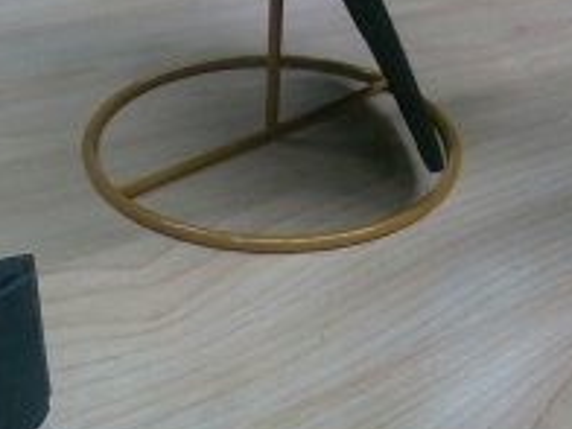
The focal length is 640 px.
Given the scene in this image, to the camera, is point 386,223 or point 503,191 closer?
point 386,223

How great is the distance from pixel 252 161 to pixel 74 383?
0.406 feet

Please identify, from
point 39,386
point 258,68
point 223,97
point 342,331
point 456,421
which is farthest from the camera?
point 258,68

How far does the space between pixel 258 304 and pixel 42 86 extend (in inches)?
7.48

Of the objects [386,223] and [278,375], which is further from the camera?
[386,223]

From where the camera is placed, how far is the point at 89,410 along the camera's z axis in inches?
6.42

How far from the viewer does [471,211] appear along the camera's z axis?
24.0 cm

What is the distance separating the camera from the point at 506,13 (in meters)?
0.424

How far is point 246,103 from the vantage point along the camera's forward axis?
0.308 m

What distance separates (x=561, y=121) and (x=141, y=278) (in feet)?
0.695

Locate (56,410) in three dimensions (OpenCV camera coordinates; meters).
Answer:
(-0.060, 0.051, 0.163)

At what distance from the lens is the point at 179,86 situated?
1.051 ft

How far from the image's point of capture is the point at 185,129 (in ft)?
0.937

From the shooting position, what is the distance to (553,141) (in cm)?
28.6

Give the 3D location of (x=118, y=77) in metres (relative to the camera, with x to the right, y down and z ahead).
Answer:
(-0.086, -0.070, 0.330)

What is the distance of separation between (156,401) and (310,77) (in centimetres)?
21.0

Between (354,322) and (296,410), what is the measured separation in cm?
3.7

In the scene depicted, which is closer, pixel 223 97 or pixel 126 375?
pixel 126 375

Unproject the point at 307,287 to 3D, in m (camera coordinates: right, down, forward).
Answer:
(0.007, 0.024, 0.203)

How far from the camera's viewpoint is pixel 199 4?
1.392 feet

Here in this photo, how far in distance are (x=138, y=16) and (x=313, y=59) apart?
5.09 inches

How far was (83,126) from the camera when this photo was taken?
286 mm

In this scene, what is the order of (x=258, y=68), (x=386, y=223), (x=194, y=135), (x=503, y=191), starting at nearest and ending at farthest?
1. (x=386, y=223)
2. (x=503, y=191)
3. (x=194, y=135)
4. (x=258, y=68)
